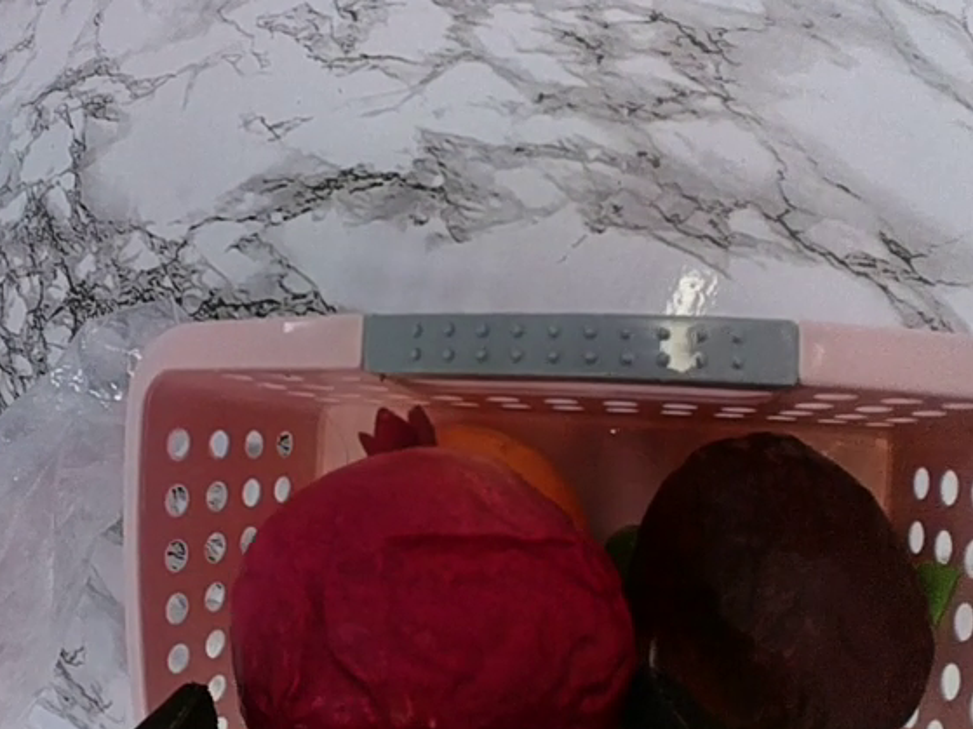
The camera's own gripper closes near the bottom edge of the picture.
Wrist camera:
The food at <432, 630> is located 0.027 m from the end effector's fingertips.
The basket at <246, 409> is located 0.106 m from the end effector's fingertips.
